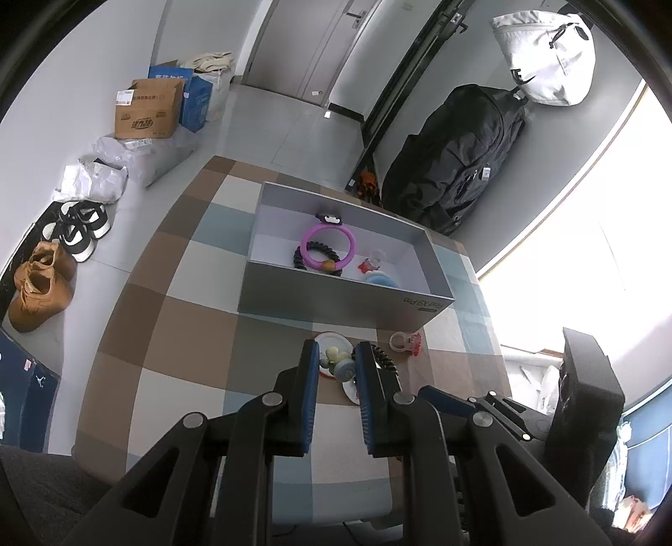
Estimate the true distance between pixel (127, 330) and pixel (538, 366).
About 65.5 inches.
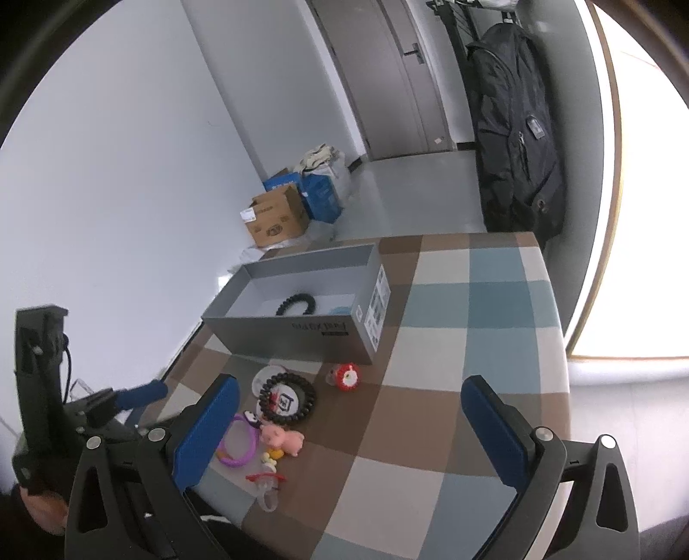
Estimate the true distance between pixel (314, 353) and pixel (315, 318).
About 2.0 inches.
